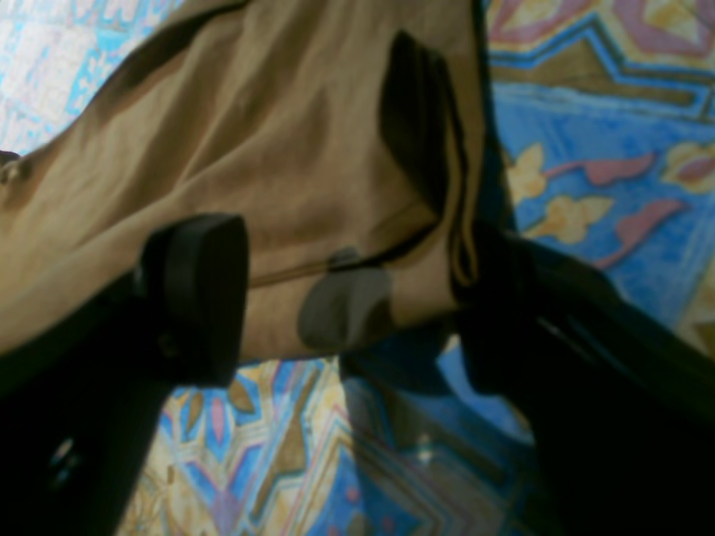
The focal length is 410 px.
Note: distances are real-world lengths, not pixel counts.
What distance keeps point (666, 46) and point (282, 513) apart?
0.173 metres

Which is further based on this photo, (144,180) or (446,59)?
(144,180)

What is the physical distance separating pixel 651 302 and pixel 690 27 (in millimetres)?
63

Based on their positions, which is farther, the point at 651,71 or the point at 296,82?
the point at 296,82

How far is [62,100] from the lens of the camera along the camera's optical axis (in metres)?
0.302

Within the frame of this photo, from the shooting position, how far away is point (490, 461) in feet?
0.343

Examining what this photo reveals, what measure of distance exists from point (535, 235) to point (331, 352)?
66mm

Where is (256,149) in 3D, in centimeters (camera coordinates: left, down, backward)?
(3.4, -4.0, -13.5)

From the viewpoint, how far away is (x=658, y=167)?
9.4 cm

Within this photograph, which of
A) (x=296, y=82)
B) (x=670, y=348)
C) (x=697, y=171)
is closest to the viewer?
(x=670, y=348)

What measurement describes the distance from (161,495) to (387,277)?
153 millimetres

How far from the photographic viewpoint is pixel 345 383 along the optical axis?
0.431 ft

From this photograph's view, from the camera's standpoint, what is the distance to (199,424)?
0.552ft

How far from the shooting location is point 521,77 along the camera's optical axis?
11.4cm

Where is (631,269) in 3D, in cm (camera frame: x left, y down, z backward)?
(-6.2, 0.0, -9.4)

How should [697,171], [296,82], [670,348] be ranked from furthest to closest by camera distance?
[296,82], [697,171], [670,348]

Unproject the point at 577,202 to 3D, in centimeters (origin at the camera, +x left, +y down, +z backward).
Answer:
(-5.4, -1.6, -10.2)

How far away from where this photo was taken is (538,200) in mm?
107

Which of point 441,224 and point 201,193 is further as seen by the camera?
point 201,193

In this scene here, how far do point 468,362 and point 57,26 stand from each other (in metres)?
0.427

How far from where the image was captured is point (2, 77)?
1.330ft

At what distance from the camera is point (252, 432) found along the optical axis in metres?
0.152

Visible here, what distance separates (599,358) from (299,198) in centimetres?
9.0
